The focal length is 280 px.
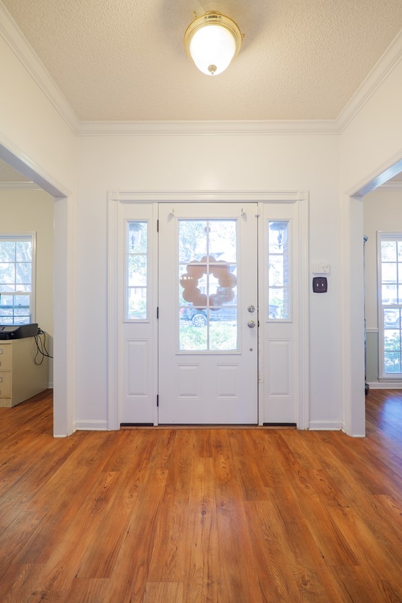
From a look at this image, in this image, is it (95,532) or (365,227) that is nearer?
(95,532)

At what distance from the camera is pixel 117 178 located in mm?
2729

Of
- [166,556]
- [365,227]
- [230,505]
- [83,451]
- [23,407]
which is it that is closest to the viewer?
[166,556]

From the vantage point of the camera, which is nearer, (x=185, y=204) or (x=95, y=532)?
(x=95, y=532)

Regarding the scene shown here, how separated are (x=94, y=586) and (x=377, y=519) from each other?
150 cm

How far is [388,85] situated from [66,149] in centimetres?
261

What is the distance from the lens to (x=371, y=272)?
13.3ft

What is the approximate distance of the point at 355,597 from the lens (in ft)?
3.86

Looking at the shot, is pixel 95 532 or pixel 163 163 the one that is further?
pixel 163 163

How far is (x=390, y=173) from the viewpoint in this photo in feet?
6.98

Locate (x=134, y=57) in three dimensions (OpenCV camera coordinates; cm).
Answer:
(-46, -170, 198)

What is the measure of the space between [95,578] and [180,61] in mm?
3019

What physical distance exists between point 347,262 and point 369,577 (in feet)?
7.19

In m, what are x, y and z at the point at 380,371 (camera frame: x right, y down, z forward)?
(2.54, 0.99, 4.02)

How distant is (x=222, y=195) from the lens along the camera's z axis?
271 centimetres

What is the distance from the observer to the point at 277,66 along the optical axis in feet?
6.69

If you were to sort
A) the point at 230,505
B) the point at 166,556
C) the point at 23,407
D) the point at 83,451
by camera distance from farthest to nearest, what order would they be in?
the point at 23,407
the point at 83,451
the point at 230,505
the point at 166,556

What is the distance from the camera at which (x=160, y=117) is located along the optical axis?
103 inches

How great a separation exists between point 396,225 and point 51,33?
14.5 feet

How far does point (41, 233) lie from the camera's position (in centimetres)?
403

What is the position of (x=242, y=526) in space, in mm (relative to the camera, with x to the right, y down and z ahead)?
(224, 1222, 1547)

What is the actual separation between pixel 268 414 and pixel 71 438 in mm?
1836

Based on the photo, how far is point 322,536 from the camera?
1.48 m
